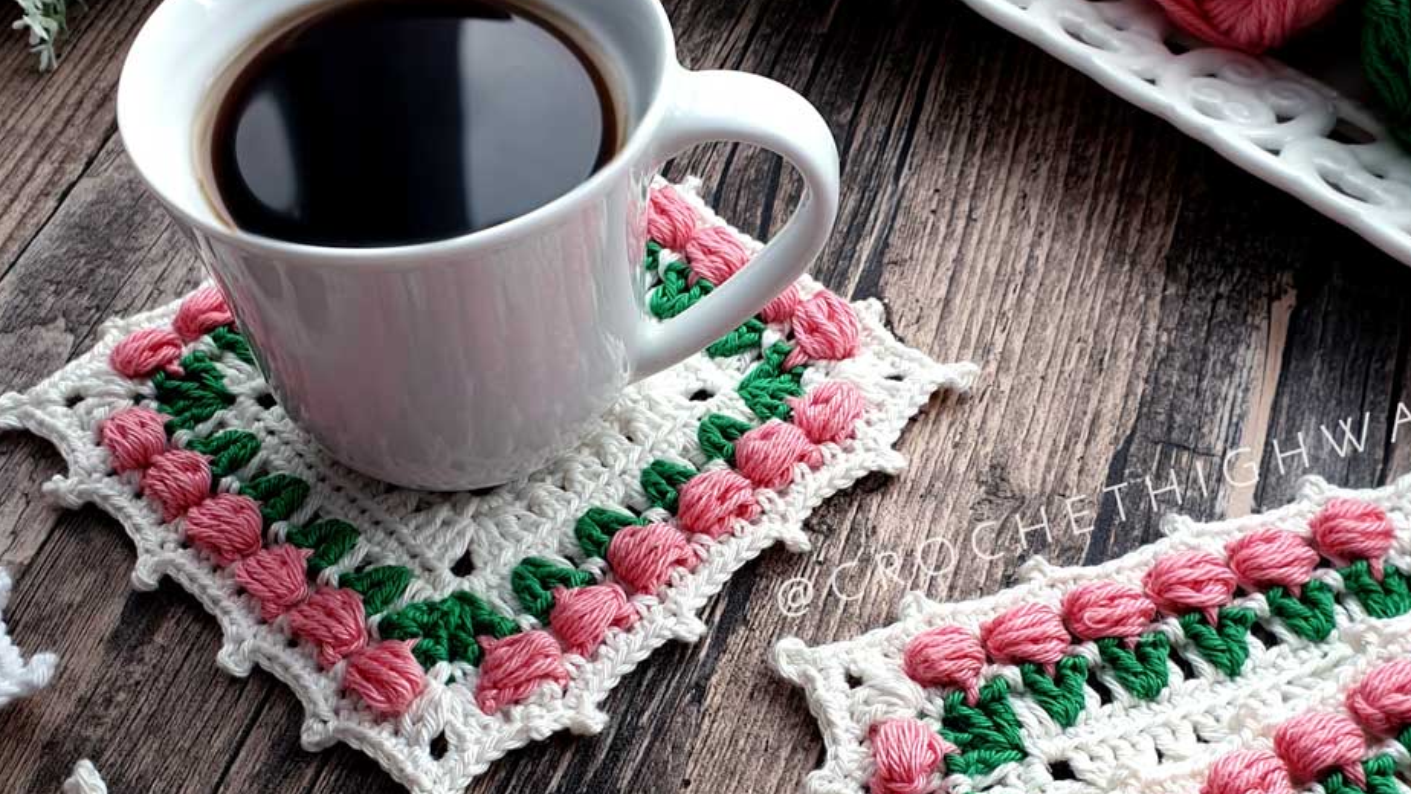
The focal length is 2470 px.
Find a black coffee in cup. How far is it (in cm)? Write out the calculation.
Pixel: (406, 119)
Edges: (206, 153), (607, 87)
Apparent span = sqrt((607 - 206)^2 + (153 - 87)^2) = 406 px
Physical span: about 6.3 cm
Depth = focal length * physical span / apparent span = 2470 * 6.3 / 406 = 38.3 cm
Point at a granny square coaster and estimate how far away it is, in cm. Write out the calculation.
Pixel: (480, 564)
Edges: (60, 497), (968, 379)
Apparent span = sqrt((968 - 60)^2 + (497 - 379)^2) = 916 px
Physical span: about 15.5 cm
Depth = focal length * physical span / apparent span = 2470 * 15.5 / 916 = 41.8 cm
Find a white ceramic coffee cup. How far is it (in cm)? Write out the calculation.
Pixel: (494, 290)
Edges: (127, 57), (738, 322)
Apparent span = sqrt((738 - 127)^2 + (322 - 57)^2) = 666 px
Physical span: about 10.3 cm
Depth = focal length * physical span / apparent span = 2470 * 10.3 / 666 = 38.2 cm
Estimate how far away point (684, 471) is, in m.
0.425
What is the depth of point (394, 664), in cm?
40.1
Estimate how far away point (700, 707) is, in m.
0.409
